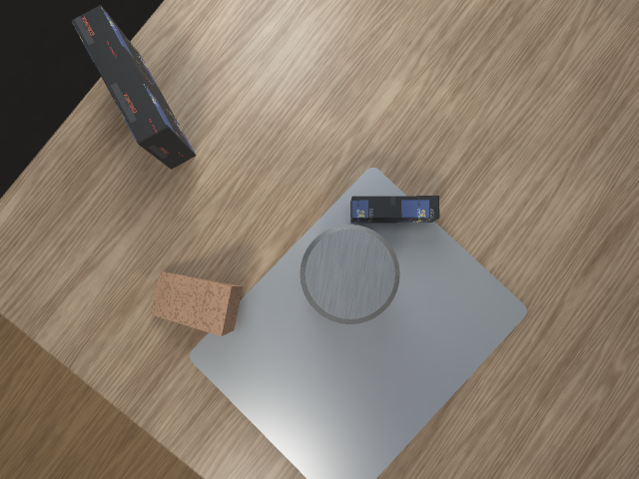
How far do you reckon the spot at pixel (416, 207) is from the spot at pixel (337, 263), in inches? 4.8
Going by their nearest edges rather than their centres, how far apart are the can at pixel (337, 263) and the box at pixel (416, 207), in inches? 0.6
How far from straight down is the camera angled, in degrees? 6
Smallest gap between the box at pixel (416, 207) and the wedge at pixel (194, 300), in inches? 4.7
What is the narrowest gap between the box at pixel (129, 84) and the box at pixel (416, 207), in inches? 6.3
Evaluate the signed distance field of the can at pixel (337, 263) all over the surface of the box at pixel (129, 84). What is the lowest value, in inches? 6.0
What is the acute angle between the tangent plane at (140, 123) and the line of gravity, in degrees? 90
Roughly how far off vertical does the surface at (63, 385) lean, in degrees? 90
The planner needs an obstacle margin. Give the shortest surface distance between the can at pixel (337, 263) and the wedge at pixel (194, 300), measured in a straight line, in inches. 2.4
